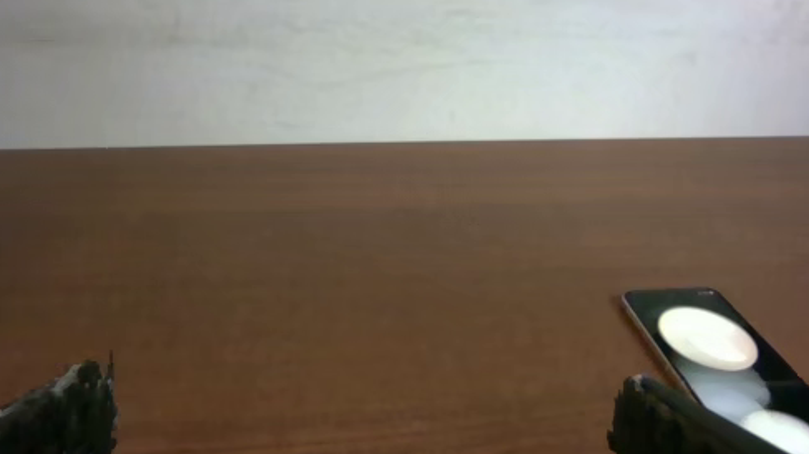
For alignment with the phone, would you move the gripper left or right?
right
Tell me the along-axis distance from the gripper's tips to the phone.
17.9 centimeters
